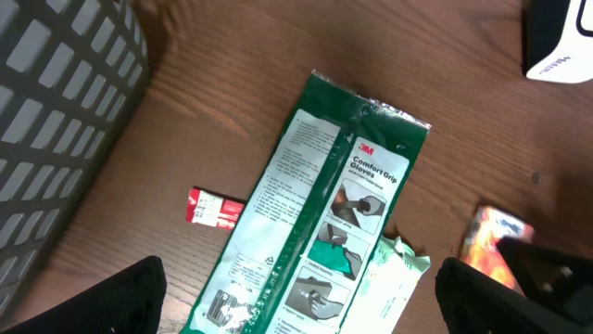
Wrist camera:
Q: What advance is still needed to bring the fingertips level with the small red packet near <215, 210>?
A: 7.4 in.
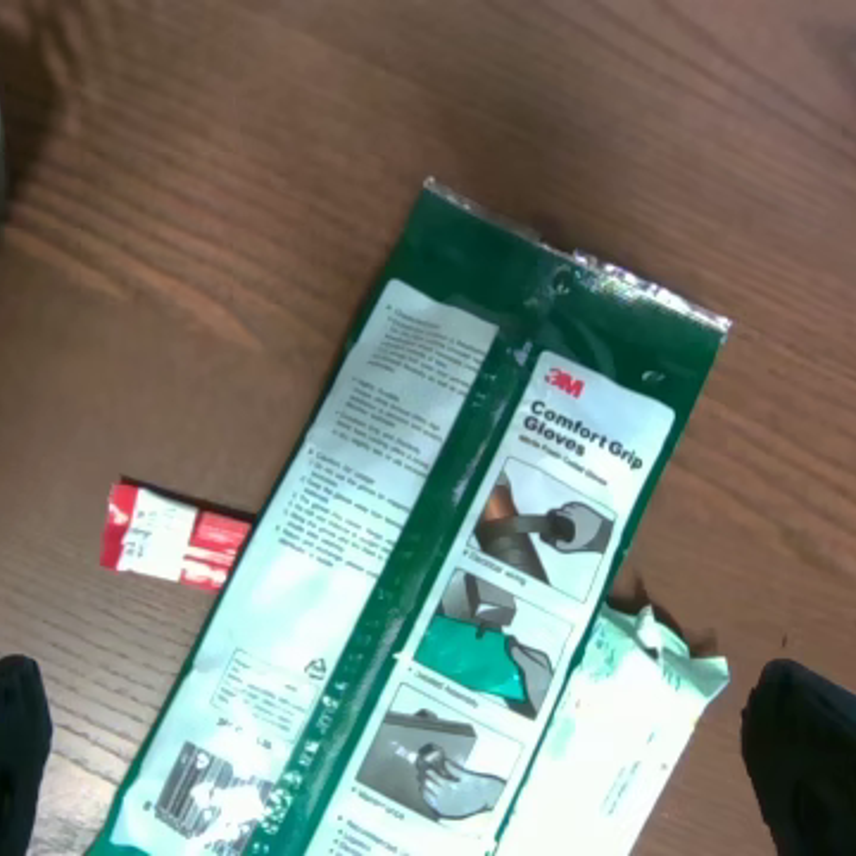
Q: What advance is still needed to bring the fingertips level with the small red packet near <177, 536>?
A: 7.2 in.
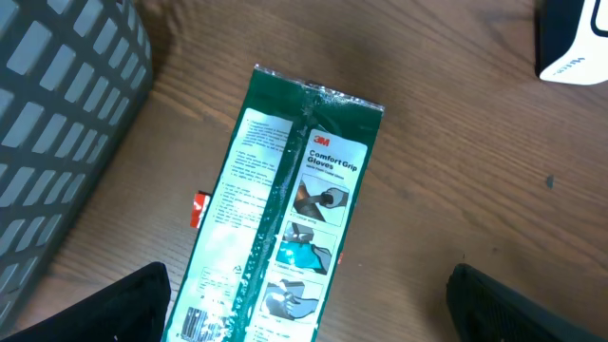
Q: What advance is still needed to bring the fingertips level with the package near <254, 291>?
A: 5.4 in.
